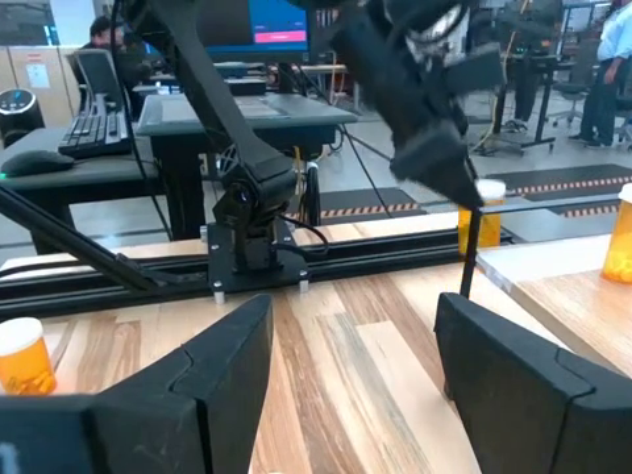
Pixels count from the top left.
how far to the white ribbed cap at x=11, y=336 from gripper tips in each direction left by 28.1 centimetres, down by 15.5 centimetres and forward by 22.0 centimetres
